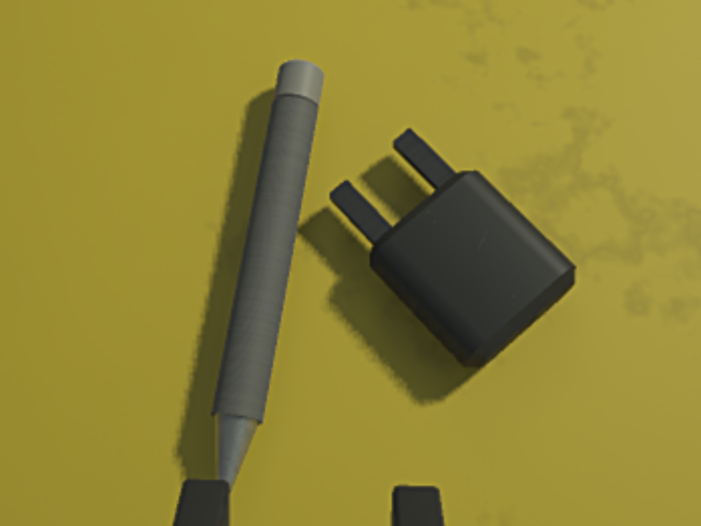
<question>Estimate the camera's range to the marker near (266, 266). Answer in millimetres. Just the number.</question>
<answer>259</answer>
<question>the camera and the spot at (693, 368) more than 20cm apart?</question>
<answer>Yes.</answer>
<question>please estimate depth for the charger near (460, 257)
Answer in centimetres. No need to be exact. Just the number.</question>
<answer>25</answer>
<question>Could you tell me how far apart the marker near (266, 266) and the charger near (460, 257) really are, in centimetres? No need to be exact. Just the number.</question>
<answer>5</answer>
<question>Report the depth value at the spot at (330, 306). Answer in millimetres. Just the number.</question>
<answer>267</answer>
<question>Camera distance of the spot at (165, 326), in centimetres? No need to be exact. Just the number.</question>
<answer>27</answer>
